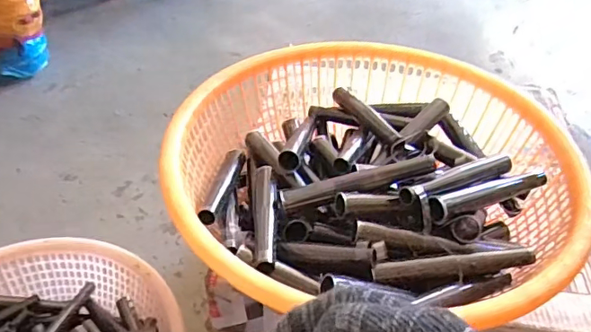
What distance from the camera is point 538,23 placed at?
155.2cm

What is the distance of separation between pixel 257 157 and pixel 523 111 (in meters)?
0.300

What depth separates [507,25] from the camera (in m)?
1.556

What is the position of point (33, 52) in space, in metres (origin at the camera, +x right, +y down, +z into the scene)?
(-0.633, -0.275, 1.254)

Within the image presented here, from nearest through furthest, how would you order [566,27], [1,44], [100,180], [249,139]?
[249,139], [100,180], [1,44], [566,27]

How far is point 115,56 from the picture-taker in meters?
1.384

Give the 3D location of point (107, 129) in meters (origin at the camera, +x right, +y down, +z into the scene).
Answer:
(-0.412, -0.080, 1.136)

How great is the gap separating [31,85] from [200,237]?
3.380 feet

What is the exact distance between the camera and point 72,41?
142.9cm

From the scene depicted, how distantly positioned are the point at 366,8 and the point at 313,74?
1021mm

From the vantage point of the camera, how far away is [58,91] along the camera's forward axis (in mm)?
1236

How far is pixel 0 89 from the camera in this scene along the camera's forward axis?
4.023 ft

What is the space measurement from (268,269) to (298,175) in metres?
0.150

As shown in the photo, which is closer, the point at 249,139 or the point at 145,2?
the point at 249,139

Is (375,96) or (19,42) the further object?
(19,42)

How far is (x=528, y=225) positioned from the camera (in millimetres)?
535

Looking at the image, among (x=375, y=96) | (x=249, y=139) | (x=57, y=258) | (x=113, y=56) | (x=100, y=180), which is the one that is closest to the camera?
(x=249, y=139)

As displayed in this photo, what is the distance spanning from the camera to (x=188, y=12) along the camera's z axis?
1.612 m

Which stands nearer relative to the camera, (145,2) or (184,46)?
(184,46)

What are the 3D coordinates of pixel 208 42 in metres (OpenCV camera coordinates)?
(-0.248, -0.354, 1.485)

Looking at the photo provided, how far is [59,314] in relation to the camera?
2.471ft

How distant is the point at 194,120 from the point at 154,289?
29.6 centimetres

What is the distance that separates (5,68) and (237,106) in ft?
2.824
